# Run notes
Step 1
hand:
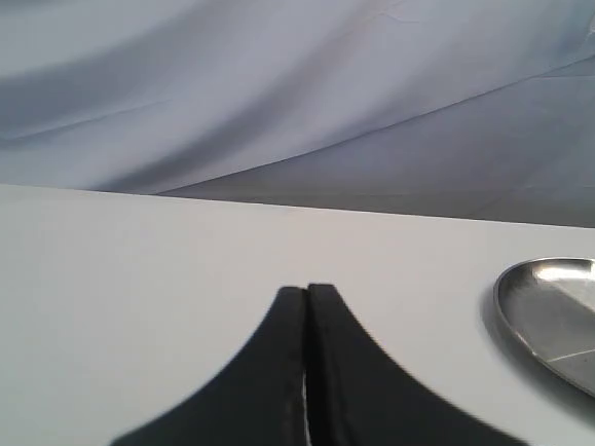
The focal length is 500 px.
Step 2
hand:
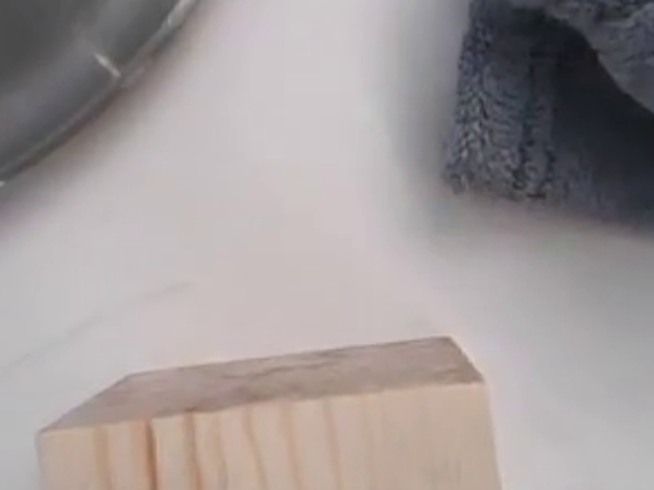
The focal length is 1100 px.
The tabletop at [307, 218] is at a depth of 26.2 cm.
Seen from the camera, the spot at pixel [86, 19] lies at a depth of 26.0 cm.
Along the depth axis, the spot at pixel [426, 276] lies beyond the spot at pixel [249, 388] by 4.7 cm.
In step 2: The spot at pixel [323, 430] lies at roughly 18.6 cm from the camera.
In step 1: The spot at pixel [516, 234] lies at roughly 65.5 cm from the camera.
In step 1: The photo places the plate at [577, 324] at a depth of 48.5 cm.
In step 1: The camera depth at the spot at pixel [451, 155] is 104.9 cm.
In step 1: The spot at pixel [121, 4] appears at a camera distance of 94.8 cm.
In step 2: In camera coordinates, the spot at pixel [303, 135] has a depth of 26.2 cm.
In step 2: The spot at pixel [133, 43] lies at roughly 25.7 cm from the camera.
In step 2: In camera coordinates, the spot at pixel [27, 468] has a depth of 26.8 cm.
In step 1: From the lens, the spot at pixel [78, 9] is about 96.1 cm away.
